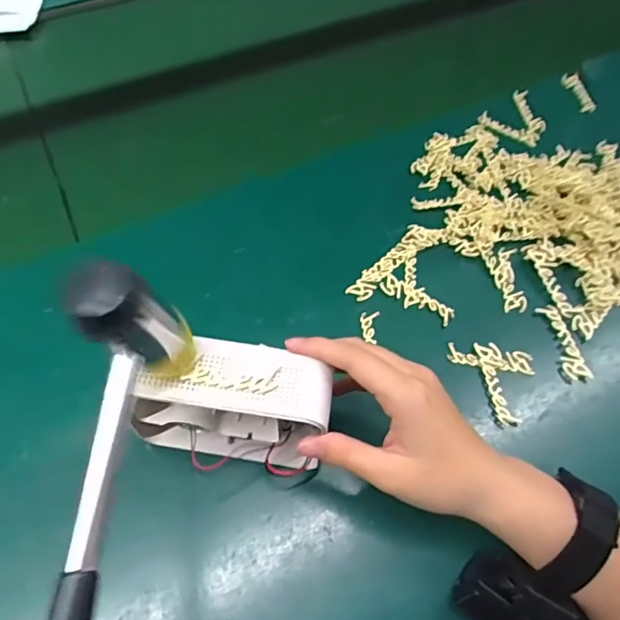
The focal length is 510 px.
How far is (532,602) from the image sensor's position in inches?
10.83

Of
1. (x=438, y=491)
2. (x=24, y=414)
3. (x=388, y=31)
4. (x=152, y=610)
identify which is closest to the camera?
(x=438, y=491)

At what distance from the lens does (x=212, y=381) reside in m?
0.277

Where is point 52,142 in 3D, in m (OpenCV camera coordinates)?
(-0.267, -0.173, 0.526)

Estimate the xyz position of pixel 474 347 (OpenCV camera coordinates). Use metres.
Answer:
(0.129, 0.029, 0.397)

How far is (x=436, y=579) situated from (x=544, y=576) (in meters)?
0.063

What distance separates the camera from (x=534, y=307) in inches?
16.60

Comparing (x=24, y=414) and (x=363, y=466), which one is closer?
(x=363, y=466)

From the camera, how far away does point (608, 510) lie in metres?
0.279

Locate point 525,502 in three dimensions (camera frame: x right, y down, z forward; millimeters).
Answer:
(117, 105, 276)

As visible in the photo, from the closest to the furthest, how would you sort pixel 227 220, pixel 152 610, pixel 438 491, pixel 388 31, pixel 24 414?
pixel 438 491
pixel 152 610
pixel 24 414
pixel 227 220
pixel 388 31

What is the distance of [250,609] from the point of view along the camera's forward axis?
30.9 centimetres

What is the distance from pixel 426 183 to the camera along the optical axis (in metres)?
0.489

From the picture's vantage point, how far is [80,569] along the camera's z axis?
0.198 meters

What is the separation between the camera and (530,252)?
44.2 centimetres

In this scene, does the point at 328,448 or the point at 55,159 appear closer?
the point at 328,448

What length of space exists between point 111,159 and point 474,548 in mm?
470

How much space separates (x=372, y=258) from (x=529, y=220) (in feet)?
0.484

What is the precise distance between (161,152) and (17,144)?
0.151 m

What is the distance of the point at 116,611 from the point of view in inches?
12.03

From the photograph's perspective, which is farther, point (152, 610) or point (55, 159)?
point (55, 159)

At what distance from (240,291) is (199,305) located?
37 mm

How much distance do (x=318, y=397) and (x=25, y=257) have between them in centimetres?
33.5
